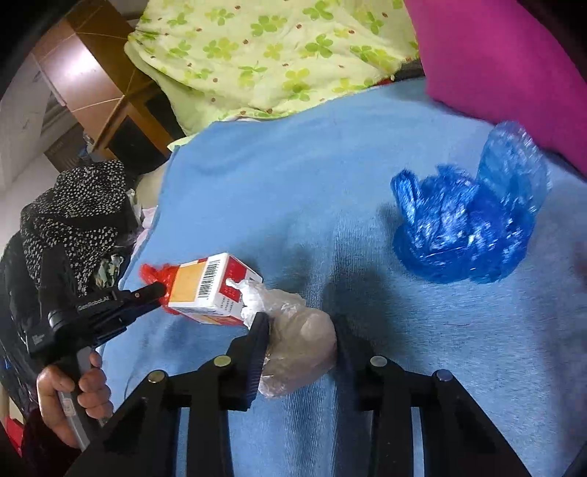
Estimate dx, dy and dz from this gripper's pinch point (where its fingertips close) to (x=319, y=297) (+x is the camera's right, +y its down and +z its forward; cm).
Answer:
(1.5, -0.8, 3.6)

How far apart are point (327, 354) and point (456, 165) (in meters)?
0.211

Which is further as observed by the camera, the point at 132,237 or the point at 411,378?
the point at 132,237

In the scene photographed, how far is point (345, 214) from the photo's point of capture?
20.1cm

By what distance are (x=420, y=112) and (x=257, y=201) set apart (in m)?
0.287

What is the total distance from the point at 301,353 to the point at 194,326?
0.535 ft

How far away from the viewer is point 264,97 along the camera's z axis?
571 millimetres

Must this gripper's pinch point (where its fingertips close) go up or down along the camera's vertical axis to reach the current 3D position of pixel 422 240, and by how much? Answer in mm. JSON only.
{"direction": "up", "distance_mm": 45}

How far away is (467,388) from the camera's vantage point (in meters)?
0.084

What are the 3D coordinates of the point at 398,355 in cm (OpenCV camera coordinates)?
(6.1, 5.8, 11.7)

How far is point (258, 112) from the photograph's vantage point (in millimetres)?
540

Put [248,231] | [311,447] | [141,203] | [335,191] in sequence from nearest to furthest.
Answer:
1. [311,447]
2. [335,191]
3. [248,231]
4. [141,203]

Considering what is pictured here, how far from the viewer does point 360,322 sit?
0.140m

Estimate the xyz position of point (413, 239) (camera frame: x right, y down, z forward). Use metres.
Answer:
(0.061, -0.010, 0.107)

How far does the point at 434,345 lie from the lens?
0.109 metres

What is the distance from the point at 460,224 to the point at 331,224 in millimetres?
126

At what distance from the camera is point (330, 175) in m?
0.250

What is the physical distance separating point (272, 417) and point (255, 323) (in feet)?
0.258

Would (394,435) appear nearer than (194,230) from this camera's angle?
Yes

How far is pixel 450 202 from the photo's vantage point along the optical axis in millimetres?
89

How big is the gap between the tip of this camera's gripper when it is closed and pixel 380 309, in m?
0.054

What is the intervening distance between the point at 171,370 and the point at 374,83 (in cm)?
78.0

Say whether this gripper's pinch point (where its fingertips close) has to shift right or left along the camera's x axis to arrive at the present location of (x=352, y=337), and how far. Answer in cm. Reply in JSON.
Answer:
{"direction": "right", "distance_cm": 2.4}

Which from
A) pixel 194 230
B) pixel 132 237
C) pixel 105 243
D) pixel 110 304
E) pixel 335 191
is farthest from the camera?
pixel 132 237

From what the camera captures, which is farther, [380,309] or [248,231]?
[248,231]

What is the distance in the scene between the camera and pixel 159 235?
17.39 inches

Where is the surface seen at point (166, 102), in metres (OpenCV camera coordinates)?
(-0.598, -0.714, 0.717)
